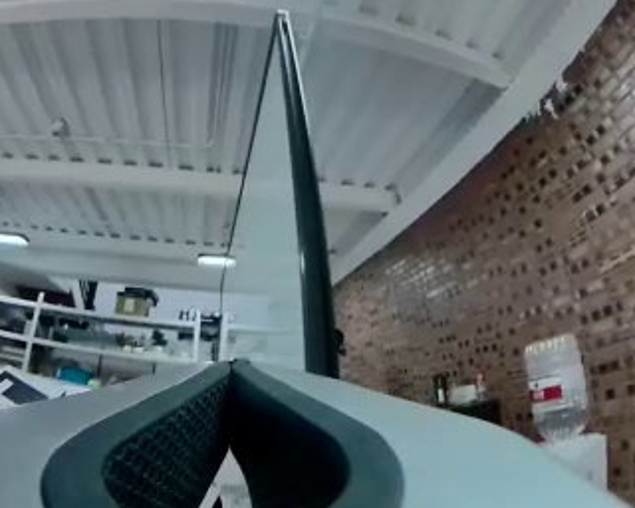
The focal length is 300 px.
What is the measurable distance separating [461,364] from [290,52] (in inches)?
94.63

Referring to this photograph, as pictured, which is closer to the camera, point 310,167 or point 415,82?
point 310,167

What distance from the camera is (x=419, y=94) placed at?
2.044 m

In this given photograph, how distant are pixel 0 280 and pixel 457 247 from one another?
6.760 metres

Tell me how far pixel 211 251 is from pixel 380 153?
2654 millimetres

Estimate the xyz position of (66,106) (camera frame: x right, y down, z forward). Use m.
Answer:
(-1.818, -1.077, 1.524)

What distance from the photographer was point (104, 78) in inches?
55.95

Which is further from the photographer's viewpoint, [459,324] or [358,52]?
[459,324]

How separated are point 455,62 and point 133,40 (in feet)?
6.457

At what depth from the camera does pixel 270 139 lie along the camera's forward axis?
37.1 cm

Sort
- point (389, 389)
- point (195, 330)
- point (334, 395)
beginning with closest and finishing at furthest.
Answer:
1. point (334, 395)
2. point (389, 389)
3. point (195, 330)

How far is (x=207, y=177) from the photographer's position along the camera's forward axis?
2.545m

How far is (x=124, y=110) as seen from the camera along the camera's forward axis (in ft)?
5.593

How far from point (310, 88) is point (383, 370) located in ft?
8.959

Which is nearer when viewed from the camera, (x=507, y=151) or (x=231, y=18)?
(x=231, y=18)

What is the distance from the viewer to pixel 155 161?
2.307 metres

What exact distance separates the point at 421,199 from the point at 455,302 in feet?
3.100

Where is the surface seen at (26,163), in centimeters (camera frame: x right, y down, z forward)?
(-269.3, -78.4, 186.9)

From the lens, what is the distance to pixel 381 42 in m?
1.447

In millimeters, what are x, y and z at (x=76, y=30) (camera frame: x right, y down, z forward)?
(-1345, -1304, 1065)

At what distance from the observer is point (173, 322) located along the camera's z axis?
3271 mm

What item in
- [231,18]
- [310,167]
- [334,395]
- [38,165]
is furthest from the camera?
[38,165]

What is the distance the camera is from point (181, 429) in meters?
0.086
